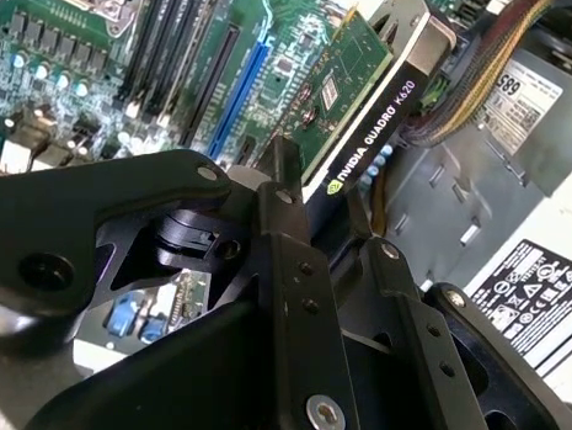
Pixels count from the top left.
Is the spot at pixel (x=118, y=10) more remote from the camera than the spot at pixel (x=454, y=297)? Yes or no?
Yes
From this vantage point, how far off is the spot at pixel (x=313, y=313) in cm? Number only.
8.4
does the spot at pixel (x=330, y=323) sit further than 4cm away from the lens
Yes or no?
Yes
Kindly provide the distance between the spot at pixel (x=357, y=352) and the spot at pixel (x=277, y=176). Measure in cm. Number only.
5.6
